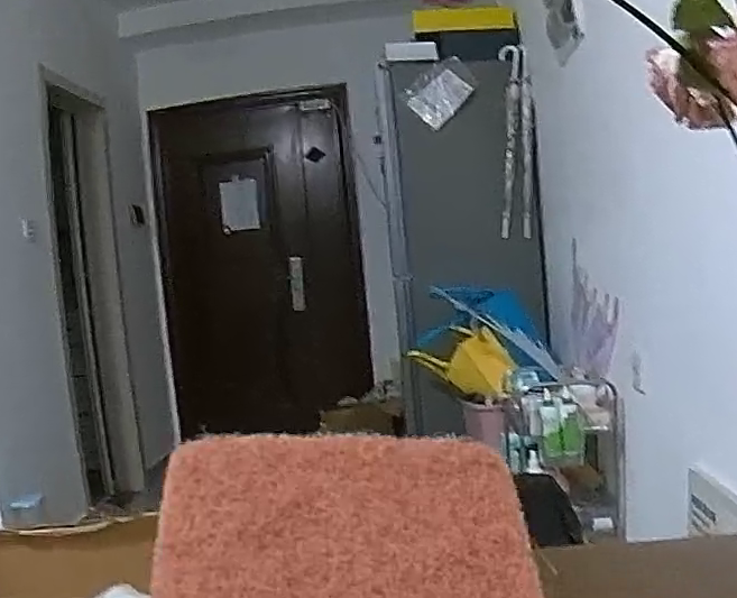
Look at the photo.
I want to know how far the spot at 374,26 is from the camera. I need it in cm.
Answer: 476.7 centimetres
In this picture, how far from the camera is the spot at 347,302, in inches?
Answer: 192.6 inches
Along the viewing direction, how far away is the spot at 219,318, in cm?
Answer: 491.0 centimetres
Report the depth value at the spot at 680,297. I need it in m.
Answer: 1.523 metres
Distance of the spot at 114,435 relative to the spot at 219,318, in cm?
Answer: 115.5 centimetres
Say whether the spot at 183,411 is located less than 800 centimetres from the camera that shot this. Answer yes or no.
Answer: Yes
